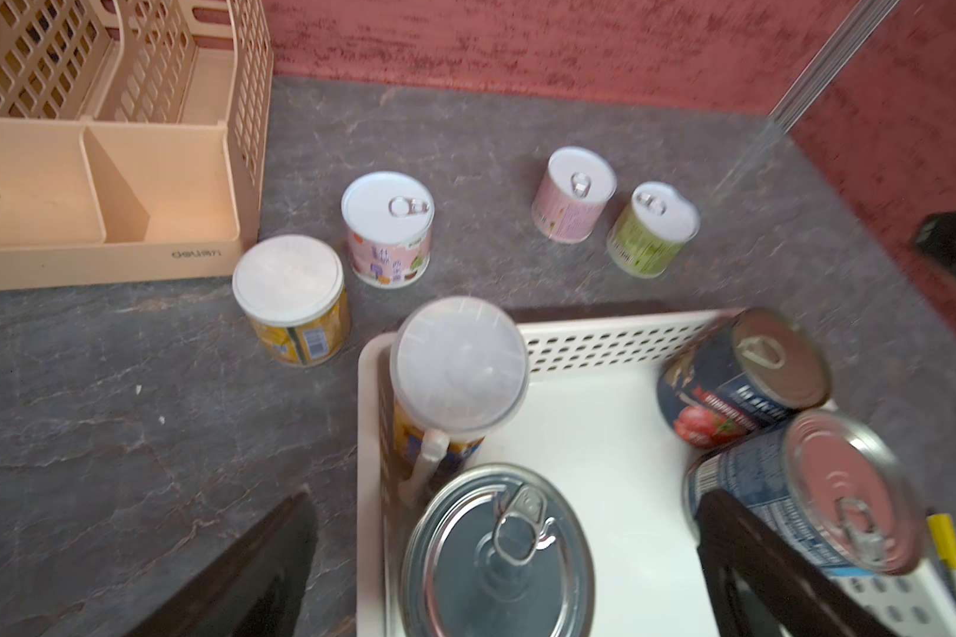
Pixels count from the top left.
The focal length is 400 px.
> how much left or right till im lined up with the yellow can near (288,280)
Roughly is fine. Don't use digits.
fourteen centimetres to the left
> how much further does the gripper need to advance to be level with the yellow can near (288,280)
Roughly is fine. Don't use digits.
eighteen centimetres
